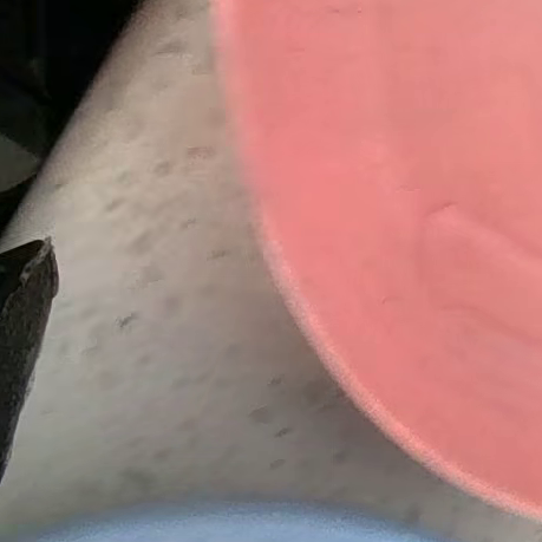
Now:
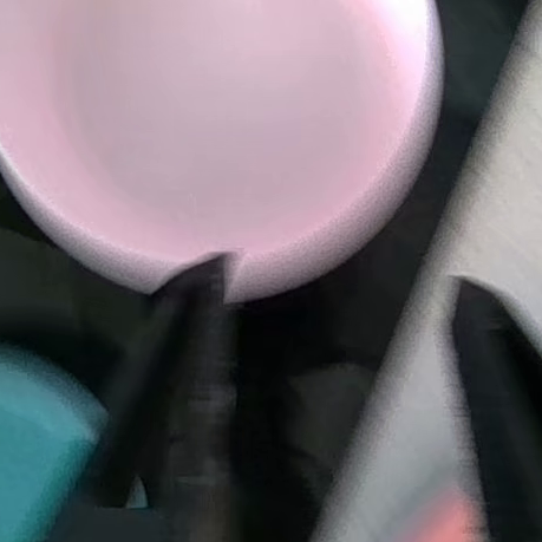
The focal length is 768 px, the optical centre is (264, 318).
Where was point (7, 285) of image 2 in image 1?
out of view
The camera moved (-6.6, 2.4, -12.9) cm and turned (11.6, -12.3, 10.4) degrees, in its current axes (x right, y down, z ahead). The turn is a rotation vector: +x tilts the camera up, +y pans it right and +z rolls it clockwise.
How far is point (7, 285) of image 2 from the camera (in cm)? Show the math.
Match in image 1: out of view, so can't triangulate
Estimated depth ≈ 25.3 cm
